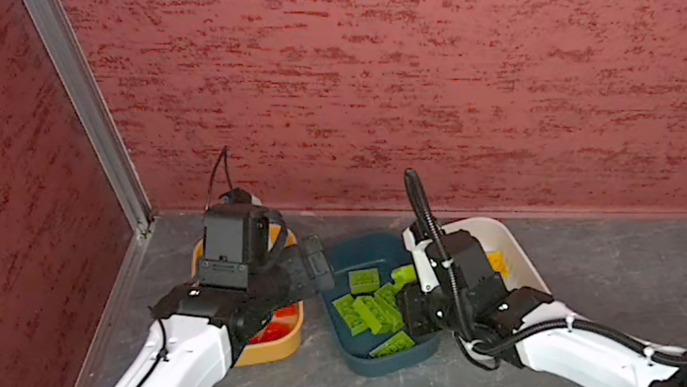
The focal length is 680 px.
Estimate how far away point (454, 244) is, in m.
0.767
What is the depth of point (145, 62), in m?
1.038
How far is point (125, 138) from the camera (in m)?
1.149
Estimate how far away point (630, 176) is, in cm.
120.5
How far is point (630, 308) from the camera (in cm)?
111.8
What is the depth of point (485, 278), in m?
0.771
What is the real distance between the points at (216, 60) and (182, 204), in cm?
33.1
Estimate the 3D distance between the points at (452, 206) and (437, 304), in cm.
45.8
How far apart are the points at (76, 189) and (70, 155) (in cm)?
5.3
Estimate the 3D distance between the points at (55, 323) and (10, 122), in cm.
29.6
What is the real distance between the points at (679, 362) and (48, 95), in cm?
93.3
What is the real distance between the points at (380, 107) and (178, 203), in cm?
44.4
